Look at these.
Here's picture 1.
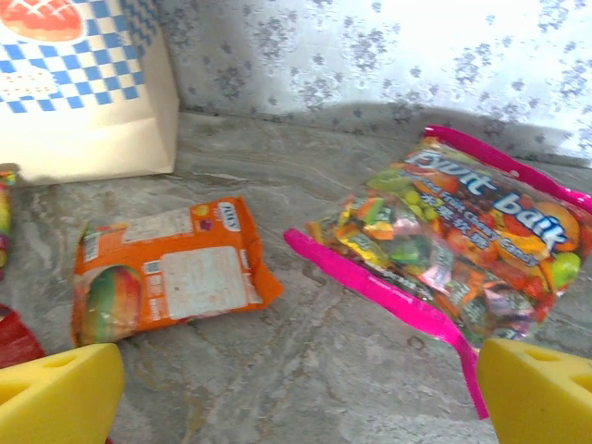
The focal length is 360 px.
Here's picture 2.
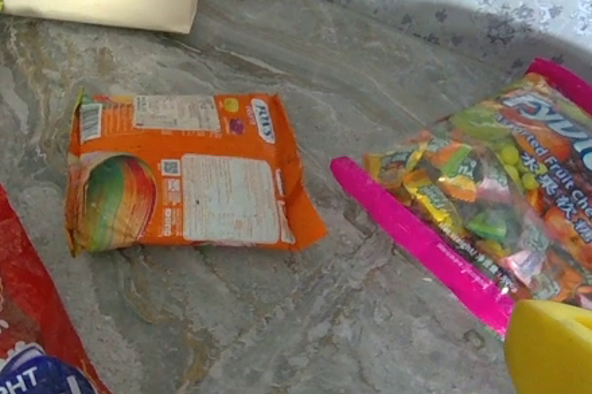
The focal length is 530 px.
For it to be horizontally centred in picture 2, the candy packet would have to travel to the right.
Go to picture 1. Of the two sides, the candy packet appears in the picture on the left.
